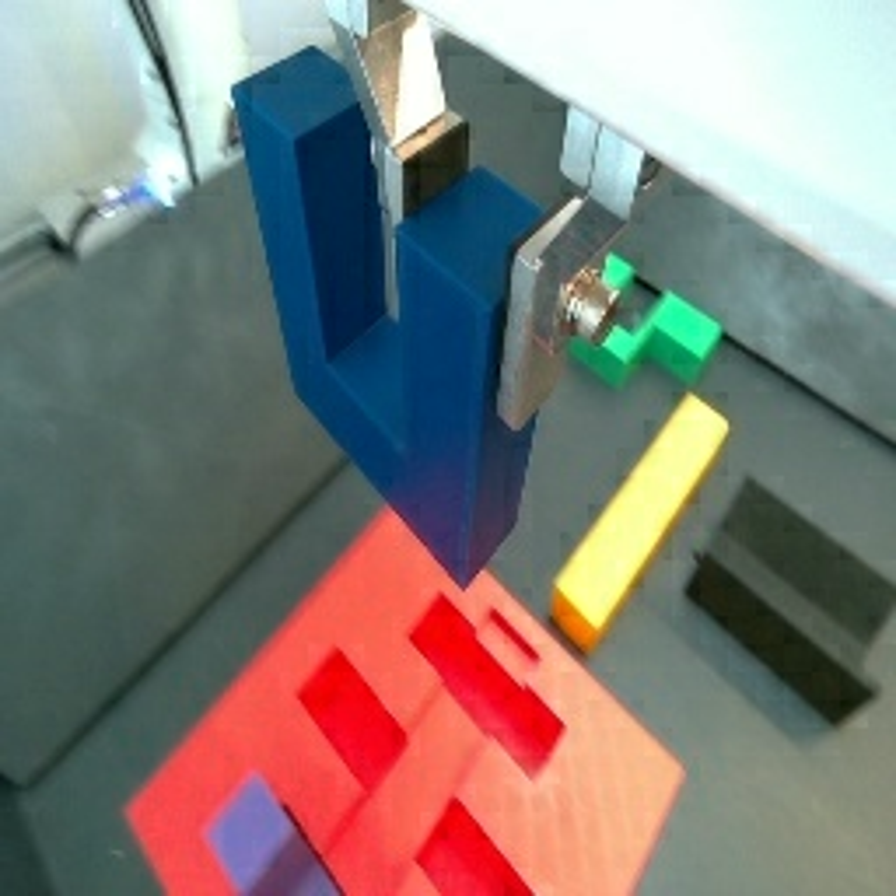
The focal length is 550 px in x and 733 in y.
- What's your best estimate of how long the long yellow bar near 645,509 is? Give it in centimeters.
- 20.2 centimetres
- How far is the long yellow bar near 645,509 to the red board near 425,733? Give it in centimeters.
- 21.6 centimetres
